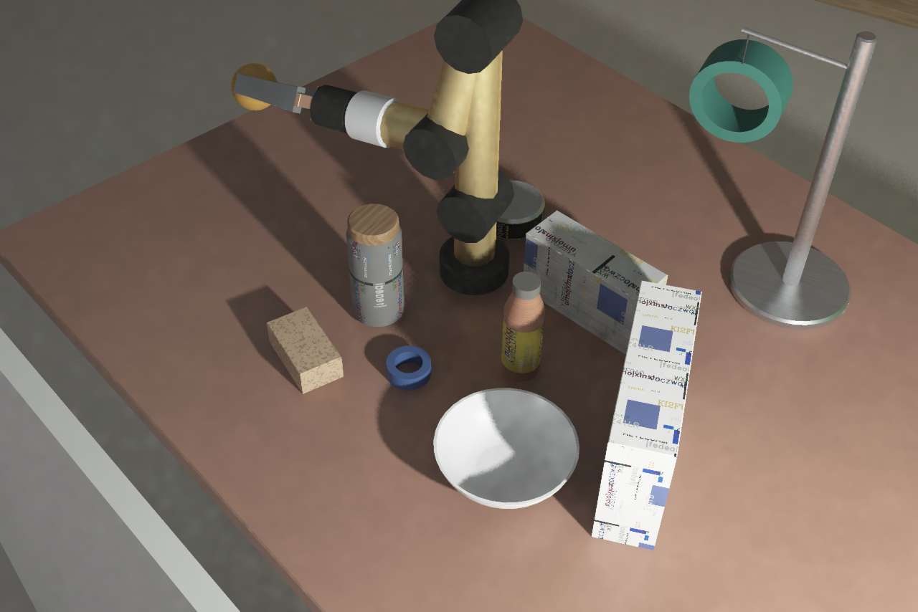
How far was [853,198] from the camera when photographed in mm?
2712

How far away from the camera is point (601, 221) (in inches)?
57.20

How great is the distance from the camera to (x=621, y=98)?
5.391 ft

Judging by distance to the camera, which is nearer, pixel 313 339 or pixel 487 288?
pixel 313 339

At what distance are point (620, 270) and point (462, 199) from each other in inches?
7.68

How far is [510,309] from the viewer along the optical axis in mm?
1193

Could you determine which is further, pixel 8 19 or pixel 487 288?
pixel 8 19

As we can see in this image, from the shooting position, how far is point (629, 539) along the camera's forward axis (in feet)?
3.63

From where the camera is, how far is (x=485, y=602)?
3.502 ft

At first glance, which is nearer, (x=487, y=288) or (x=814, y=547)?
(x=814, y=547)

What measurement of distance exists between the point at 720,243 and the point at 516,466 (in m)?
0.45

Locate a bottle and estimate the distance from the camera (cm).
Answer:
(523,329), 119.8 cm

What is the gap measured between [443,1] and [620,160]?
1945 mm

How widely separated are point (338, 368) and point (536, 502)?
28.5 centimetres

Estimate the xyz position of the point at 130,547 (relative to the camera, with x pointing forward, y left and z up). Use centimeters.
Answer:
(77.6, 22.9, -16.9)

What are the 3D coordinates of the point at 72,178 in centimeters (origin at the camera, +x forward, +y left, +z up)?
(273.7, 95.0, 31.3)

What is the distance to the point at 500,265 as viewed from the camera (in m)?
1.34

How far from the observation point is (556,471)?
115.5 cm
